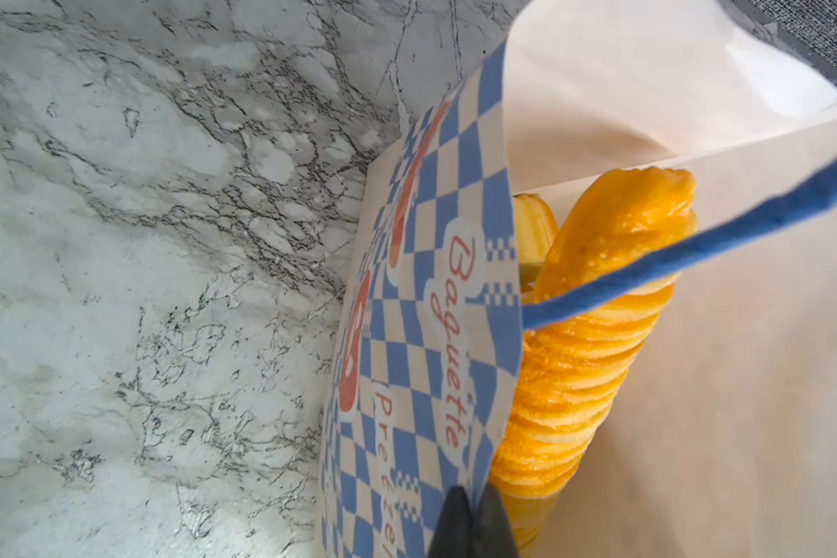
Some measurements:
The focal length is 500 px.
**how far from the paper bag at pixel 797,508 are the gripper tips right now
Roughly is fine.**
7 in from the fingertips.

